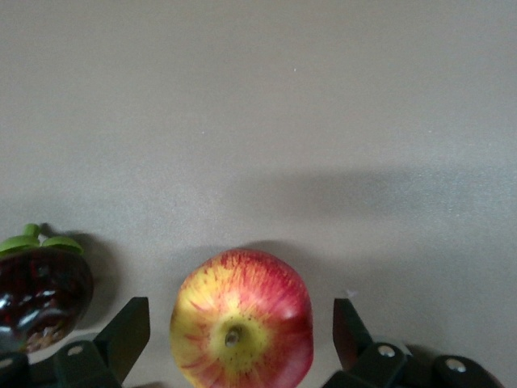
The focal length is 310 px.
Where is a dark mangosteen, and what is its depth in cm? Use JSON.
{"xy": [36, 288], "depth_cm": 15.9}
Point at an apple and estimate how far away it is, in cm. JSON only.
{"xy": [241, 319], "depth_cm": 13.9}
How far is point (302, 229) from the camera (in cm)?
19.9
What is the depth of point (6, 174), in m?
0.207
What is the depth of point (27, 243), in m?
0.176
